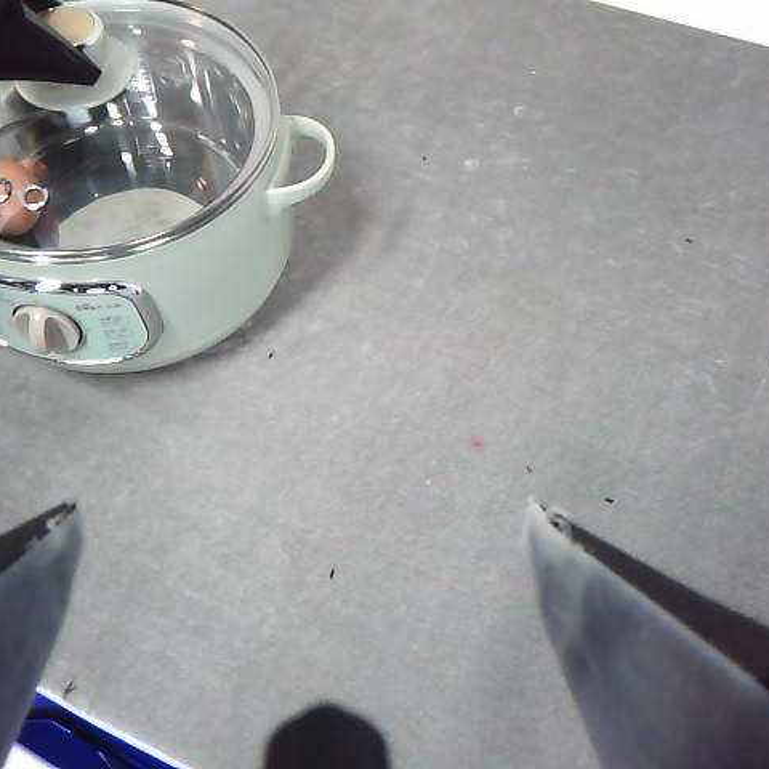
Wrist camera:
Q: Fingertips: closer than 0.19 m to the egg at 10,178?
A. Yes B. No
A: B. No
